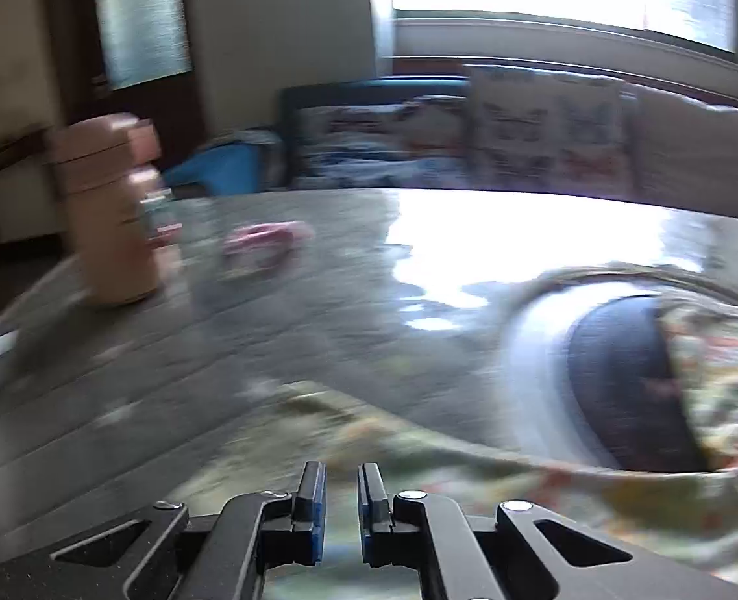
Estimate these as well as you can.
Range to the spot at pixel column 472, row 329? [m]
The depth is 0.32 metres.

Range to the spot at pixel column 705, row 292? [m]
The depth is 0.35 metres.

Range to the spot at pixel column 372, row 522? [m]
The depth is 0.10 metres.

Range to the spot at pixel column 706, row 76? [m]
The depth is 2.06 metres.

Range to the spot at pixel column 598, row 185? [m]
The depth is 1.61 metres.

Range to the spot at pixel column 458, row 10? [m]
The depth is 2.29 metres.

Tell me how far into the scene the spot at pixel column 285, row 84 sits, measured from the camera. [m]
1.91 metres or so.

